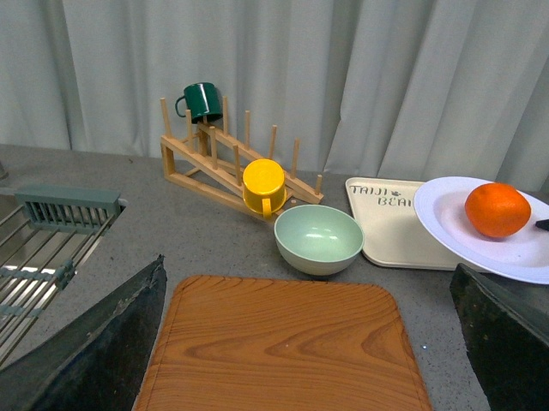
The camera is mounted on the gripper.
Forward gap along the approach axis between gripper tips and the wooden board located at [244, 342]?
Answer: The gripper's remaining advance to be level with the wooden board located at [244, 342] is 19.2 cm.
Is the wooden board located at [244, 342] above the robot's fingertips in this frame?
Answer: No.
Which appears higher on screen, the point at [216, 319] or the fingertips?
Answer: The fingertips are higher in the image.
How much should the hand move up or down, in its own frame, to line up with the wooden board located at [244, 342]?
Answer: In the gripper frame, the vertical correction needed to align with the wooden board located at [244, 342] is 27.0 cm down.
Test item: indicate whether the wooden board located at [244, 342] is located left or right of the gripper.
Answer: To center on the wooden board located at [244, 342], the arm must translate left.
